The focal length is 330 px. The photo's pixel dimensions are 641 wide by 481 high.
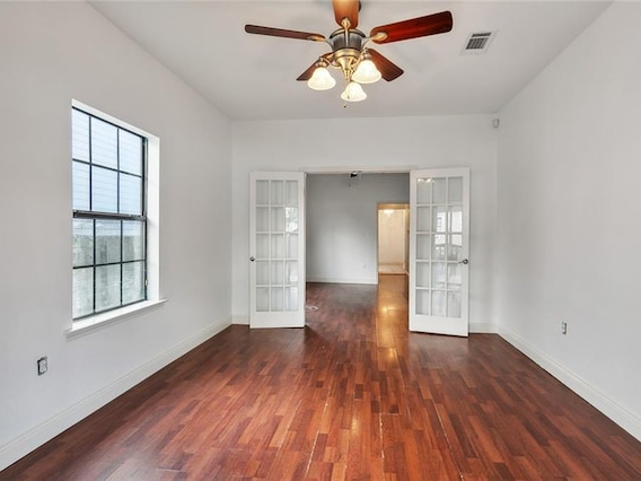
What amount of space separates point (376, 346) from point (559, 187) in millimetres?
2422

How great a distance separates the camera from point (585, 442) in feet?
6.57

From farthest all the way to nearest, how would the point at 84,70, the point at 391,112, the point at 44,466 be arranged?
the point at 391,112
the point at 84,70
the point at 44,466

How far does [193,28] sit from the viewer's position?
257cm

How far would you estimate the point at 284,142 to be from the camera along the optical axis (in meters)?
4.69

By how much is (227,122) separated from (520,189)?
148 inches

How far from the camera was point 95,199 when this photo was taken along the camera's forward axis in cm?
254

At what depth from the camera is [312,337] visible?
165 inches

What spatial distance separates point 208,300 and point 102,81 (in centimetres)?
251

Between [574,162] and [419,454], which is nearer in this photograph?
[419,454]

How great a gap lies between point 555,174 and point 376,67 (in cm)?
198

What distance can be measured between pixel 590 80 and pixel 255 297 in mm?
4144

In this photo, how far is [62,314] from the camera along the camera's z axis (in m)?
2.16

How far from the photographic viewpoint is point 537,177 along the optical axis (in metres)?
3.26

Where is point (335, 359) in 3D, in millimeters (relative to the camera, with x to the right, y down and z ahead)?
(162, 1228, 3413)

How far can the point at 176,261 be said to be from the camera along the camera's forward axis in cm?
342

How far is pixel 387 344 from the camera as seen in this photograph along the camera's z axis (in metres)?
3.86

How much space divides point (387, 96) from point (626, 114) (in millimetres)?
2215

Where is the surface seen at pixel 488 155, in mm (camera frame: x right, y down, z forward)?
(2220, -1124, 4325)

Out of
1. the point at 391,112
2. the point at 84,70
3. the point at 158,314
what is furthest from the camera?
the point at 391,112

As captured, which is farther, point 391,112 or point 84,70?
point 391,112

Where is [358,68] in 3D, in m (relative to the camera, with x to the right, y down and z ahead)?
(0.24, -1.08, 2.07)

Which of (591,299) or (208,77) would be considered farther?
(208,77)
